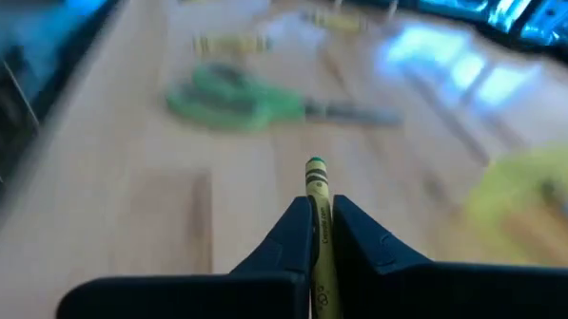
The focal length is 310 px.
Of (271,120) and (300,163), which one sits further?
(271,120)

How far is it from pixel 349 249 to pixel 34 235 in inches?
5.38

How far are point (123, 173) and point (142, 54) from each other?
0.437ft

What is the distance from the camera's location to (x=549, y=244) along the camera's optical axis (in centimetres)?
19.7

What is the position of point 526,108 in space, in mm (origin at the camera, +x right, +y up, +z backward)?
(292, 61, -363)

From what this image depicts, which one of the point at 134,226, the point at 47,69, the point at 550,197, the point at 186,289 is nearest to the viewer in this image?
the point at 186,289

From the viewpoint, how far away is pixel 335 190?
0.632 ft

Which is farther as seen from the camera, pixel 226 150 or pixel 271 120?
pixel 271 120

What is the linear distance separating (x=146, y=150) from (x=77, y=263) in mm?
72

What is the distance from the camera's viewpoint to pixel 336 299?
76 mm

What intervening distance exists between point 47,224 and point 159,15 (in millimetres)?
252

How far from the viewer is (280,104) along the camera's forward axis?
0.235 m

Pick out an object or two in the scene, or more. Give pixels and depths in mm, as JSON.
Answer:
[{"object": "yellow-green crayon", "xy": [317, 198], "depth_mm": 100}]

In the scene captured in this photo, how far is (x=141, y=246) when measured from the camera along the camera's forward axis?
0.456ft

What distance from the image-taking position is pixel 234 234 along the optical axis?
154mm

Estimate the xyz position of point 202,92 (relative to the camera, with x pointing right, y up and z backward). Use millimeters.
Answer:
(-61, 50, -229)

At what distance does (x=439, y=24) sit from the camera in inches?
22.00

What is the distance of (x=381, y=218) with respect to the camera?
0.183 metres
